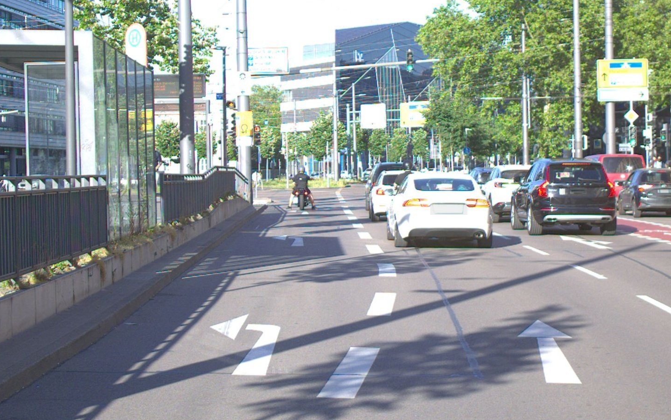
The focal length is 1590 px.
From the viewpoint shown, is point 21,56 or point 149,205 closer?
point 21,56

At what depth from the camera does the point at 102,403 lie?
33.9 feet

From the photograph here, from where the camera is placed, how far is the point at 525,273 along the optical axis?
23130mm

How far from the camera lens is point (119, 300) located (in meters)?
16.7

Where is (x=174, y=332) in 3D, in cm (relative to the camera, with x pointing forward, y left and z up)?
(1481, 150, -113)

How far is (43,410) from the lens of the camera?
1001cm

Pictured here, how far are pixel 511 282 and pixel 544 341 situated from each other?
713 centimetres

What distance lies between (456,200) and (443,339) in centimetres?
1524

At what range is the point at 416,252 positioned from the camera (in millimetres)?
28175

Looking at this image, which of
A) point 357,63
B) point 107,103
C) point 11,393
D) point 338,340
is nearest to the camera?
point 11,393

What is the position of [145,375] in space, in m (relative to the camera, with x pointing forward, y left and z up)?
(11.69, 1.40, -1.21)

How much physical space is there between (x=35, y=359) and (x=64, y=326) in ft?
7.80

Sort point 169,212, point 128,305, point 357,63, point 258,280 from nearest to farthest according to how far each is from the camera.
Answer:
point 128,305, point 258,280, point 169,212, point 357,63

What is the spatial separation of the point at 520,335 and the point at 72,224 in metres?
4.61

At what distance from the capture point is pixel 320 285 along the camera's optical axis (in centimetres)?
2038

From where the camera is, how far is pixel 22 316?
12682mm

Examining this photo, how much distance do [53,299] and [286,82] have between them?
4687cm

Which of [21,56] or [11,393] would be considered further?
[21,56]

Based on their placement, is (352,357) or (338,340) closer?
(352,357)

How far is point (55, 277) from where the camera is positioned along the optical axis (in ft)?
47.5

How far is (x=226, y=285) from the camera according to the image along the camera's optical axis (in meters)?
20.4

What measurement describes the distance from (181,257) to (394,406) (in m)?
14.0

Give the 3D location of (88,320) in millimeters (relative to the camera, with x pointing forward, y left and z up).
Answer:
(14391, 2244, -1000)
